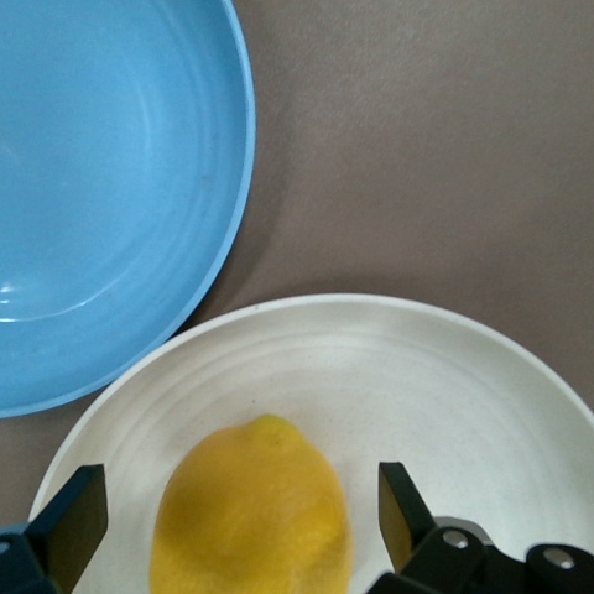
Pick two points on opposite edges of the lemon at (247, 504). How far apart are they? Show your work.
Physical span: about 5.9 cm
Edges: (161, 504), (345, 504)
Span in the image = 345 - 161 = 184 px
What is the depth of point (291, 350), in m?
0.178
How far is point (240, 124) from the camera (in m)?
0.160
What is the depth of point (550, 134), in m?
0.182
